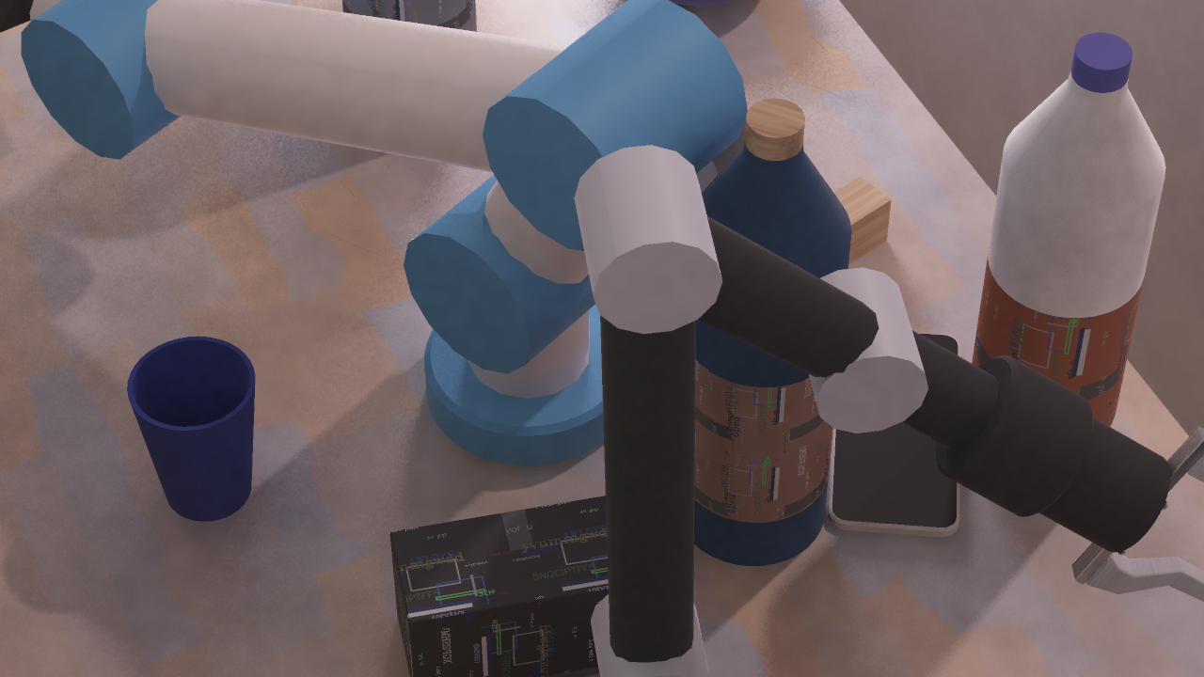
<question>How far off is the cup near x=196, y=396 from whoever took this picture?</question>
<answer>1.59 m</answer>
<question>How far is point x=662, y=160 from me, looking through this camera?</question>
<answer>1.17 m</answer>
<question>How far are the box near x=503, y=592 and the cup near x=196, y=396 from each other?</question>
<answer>0.25 m</answer>
